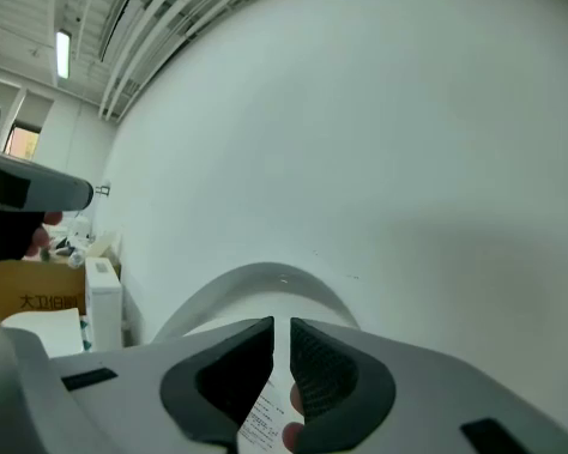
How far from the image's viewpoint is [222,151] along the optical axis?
44.5cm

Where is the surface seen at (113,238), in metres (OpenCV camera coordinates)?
(-1.055, 0.068, 0.871)

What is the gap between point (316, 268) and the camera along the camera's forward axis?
0.261 meters

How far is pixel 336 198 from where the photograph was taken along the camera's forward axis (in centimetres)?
26.9

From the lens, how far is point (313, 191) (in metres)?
0.291

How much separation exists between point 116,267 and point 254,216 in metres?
1.083

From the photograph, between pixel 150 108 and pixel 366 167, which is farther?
pixel 150 108

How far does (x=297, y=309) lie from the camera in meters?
0.225

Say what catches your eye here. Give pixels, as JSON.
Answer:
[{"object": "label", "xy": [260, 428]}]

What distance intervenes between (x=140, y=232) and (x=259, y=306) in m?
0.738

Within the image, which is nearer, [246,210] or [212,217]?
[246,210]

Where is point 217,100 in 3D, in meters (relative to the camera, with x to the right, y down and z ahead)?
(-0.229, -0.443, 0.538)

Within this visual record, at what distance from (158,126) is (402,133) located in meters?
1.151

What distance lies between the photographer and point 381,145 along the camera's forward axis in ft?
0.810

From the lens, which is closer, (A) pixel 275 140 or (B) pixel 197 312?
(B) pixel 197 312

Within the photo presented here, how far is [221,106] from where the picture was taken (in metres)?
0.513

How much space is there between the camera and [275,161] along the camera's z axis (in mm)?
344

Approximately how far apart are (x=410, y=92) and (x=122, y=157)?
76.36 inches
